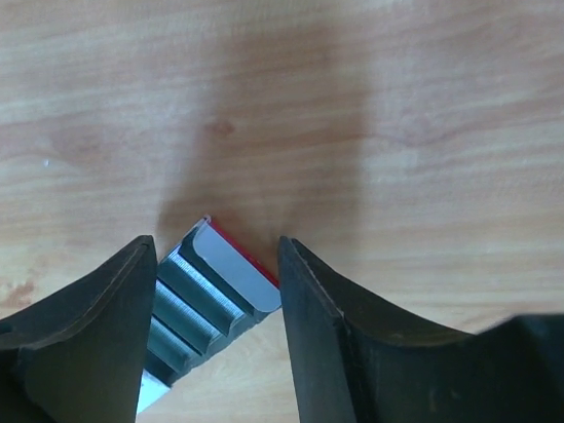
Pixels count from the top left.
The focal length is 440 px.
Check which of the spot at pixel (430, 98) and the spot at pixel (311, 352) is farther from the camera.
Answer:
The spot at pixel (430, 98).
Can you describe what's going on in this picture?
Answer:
Two dark gripper fingers reach in from the bottom of the view, over a light brown wood-grain surface. Between them is a small box-like item with shiny, ridged grey rows and a bit of red along one edge. The rest of the surface is mostly bare, with a soft shadow across it.
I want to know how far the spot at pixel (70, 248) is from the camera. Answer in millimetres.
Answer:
Approx. 158 mm.
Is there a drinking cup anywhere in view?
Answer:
No, there isn't.
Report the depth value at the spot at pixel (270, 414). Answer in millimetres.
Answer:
Approx. 185 mm.
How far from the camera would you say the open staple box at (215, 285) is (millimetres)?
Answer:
Approx. 154 mm.
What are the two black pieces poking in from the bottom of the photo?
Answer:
They are the fingers of a gripper.
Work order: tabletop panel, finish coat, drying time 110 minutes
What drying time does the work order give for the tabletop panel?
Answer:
The work order gives a drying time of 110 minutes.
